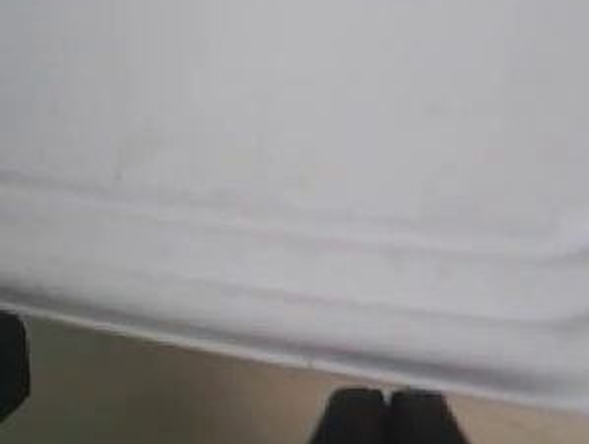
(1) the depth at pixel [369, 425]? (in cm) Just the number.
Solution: 10.4
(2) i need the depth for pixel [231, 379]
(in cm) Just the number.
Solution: 19.6
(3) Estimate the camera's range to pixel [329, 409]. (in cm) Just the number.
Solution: 11.0
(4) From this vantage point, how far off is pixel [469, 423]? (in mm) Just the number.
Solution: 169
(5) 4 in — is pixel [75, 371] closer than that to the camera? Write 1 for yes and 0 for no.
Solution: 0
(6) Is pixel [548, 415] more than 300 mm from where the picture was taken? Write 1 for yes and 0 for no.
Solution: 0
